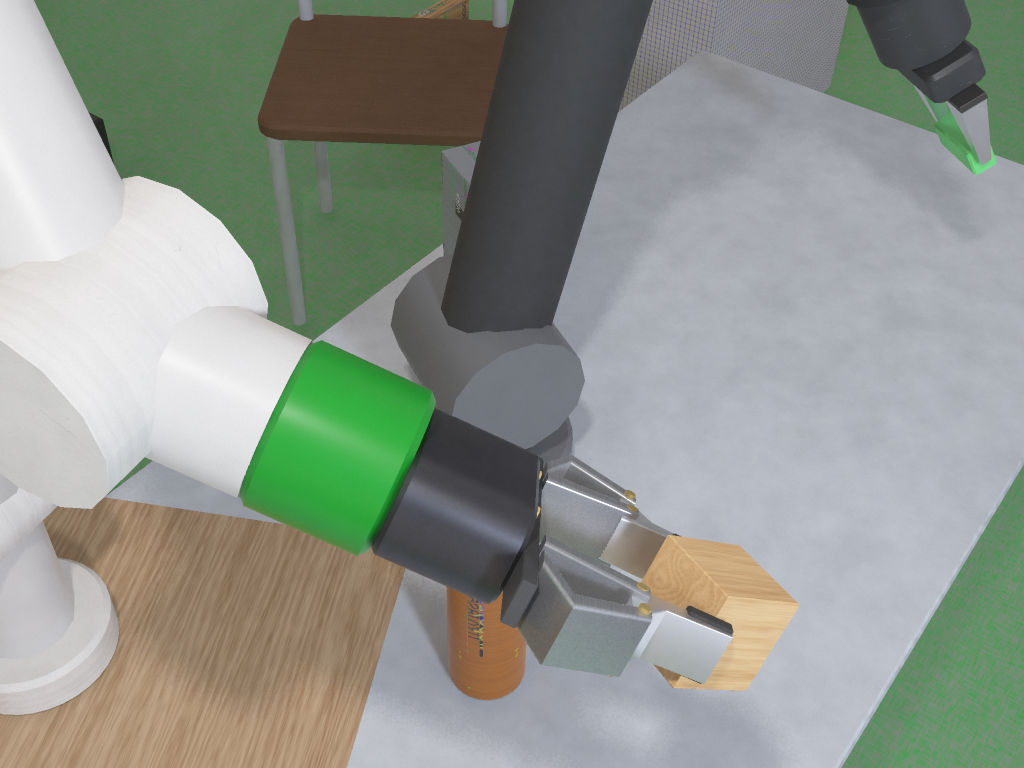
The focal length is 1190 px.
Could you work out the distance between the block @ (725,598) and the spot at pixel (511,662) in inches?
15.0

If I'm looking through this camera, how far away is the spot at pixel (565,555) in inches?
16.5

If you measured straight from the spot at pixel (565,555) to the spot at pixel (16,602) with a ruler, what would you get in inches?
18.8

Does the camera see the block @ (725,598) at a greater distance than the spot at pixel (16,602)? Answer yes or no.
No

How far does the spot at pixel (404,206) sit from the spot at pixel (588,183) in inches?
76.6

